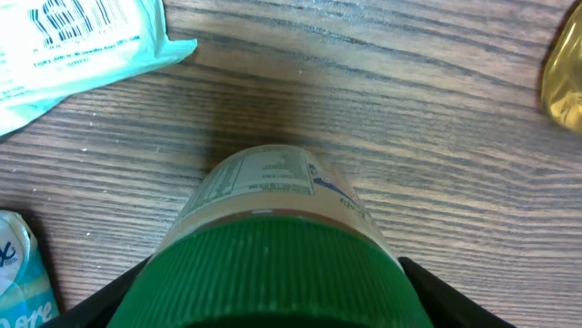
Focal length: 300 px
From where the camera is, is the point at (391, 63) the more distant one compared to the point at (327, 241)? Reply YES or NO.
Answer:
YES
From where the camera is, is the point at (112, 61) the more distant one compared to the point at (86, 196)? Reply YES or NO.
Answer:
NO
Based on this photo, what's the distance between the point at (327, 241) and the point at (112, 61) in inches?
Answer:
That's roughly 3.1 inches.
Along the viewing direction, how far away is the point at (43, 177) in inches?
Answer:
Maybe 4.6 inches.
